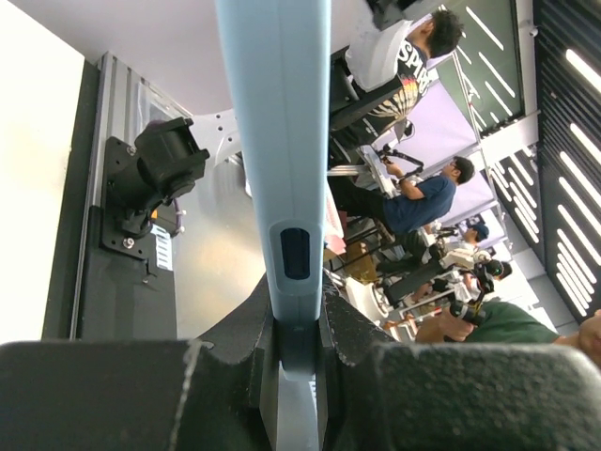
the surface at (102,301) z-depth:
1.4 feet.
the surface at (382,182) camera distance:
9.9 feet.
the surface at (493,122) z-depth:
14.0 feet.
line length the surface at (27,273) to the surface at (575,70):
14.8 feet.
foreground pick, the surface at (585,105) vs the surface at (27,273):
The surface at (27,273).
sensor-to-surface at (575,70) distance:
11.4 feet.
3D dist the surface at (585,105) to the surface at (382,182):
7.5 feet.
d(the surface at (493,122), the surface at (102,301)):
15.6 feet.
